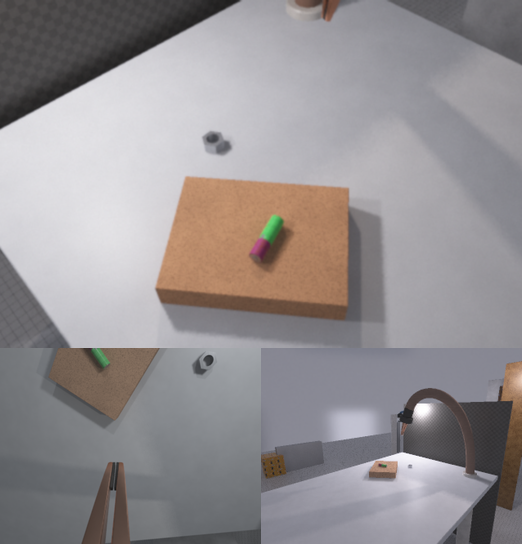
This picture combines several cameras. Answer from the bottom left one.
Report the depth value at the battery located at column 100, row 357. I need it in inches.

11.7 in.

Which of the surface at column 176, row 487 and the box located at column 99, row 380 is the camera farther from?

The surface at column 176, row 487.

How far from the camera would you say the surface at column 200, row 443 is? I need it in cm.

39.9 cm.

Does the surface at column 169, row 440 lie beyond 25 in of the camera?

No.

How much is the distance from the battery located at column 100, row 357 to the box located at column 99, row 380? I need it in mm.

47 mm.

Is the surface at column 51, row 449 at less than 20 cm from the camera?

No.

